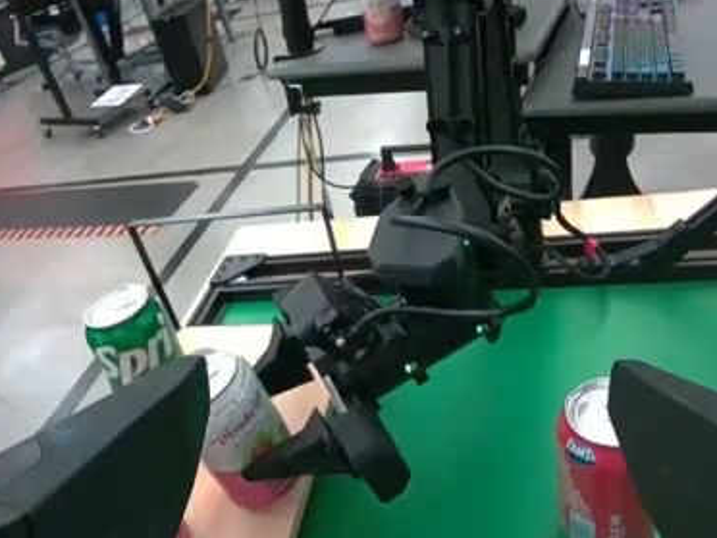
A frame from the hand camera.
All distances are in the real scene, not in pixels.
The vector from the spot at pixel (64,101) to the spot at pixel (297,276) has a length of 4201 mm.
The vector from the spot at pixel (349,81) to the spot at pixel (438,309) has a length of 706 mm.
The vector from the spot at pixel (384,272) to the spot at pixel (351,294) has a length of 48 mm.
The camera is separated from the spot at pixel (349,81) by 1025 mm.
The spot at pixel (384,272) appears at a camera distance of 388 mm.
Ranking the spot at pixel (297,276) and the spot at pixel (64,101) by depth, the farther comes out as the spot at pixel (64,101).
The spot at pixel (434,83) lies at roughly 446 mm from the camera.
